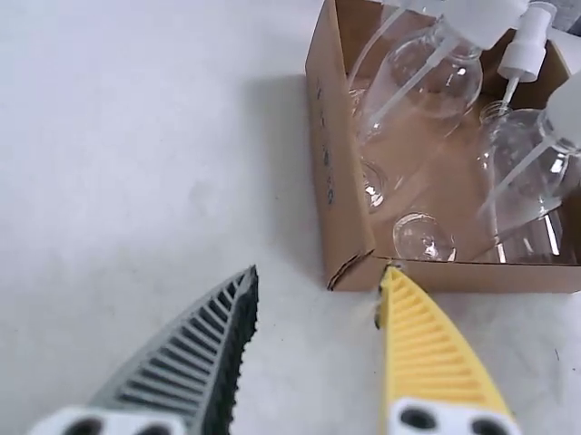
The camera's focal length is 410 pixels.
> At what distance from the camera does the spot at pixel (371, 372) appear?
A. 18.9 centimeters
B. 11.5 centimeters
A.
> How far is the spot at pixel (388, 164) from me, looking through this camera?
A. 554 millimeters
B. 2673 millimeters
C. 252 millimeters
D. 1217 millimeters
C.
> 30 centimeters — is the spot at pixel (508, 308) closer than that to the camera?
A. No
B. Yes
B.
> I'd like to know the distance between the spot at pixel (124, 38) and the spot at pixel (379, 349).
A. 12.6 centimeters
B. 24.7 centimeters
B.
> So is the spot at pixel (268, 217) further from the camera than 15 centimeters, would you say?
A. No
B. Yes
B.
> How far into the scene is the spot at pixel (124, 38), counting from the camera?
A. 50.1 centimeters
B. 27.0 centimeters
B.
